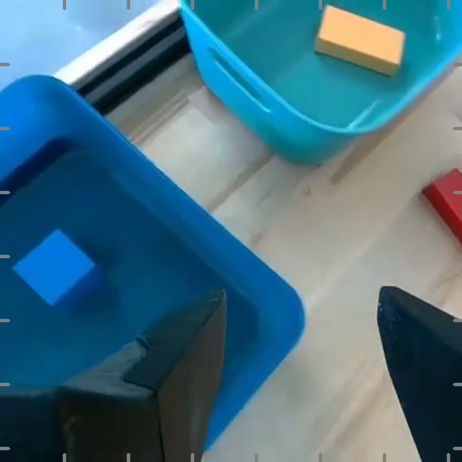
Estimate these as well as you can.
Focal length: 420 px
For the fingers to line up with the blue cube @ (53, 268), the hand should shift 4.9 inches left.
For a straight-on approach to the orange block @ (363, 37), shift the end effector 2.1 inches right and 3.4 inches up.
